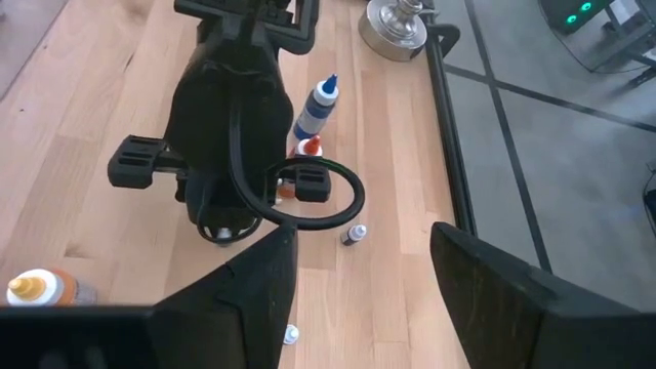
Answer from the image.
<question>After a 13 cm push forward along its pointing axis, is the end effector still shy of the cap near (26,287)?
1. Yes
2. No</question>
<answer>2</answer>
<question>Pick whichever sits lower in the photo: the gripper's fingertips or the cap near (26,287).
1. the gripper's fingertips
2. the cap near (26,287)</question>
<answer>2</answer>
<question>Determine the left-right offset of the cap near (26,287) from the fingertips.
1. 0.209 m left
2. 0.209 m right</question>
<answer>1</answer>
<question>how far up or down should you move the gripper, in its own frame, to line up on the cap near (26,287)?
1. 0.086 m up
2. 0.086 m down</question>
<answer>2</answer>
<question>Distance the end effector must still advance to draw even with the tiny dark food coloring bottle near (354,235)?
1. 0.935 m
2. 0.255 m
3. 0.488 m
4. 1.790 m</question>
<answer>2</answer>
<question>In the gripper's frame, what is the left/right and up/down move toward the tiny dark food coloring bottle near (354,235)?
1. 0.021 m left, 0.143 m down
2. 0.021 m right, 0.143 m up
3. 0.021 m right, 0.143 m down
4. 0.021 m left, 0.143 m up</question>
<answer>3</answer>
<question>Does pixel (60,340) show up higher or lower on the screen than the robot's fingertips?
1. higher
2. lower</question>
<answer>2</answer>
